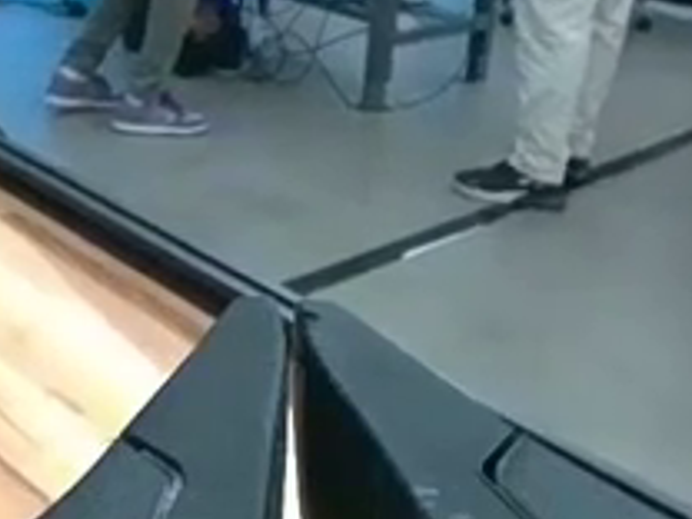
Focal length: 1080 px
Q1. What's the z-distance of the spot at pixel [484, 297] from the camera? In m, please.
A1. 2.146 meters, roughly.

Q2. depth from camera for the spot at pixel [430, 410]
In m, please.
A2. Maybe 0.081 meters.

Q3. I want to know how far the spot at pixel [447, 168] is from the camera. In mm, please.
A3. Somewhere near 2738 millimeters.

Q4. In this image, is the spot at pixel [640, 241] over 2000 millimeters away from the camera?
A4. Yep

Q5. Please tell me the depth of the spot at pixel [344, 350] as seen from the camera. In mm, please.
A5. 93 millimeters, roughly.

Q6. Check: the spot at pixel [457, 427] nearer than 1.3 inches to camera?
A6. Nope

